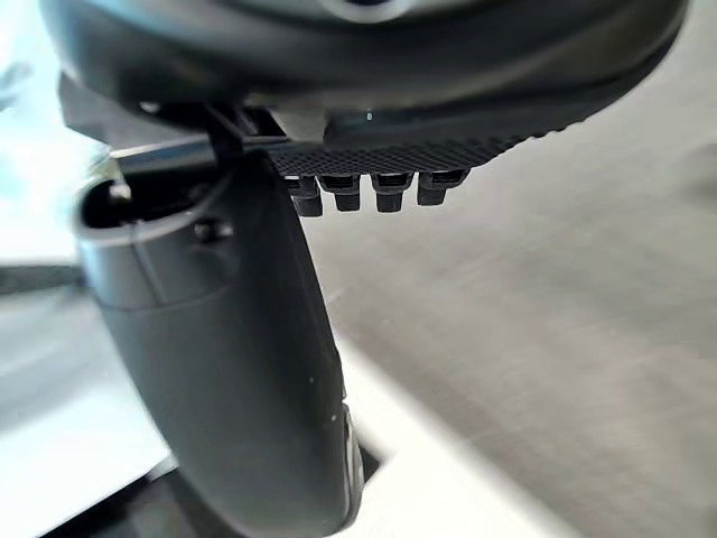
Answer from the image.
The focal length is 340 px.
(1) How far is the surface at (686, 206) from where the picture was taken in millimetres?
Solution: 410 mm
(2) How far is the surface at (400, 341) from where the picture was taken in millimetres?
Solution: 617 mm
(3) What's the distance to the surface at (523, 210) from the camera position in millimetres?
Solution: 504 mm
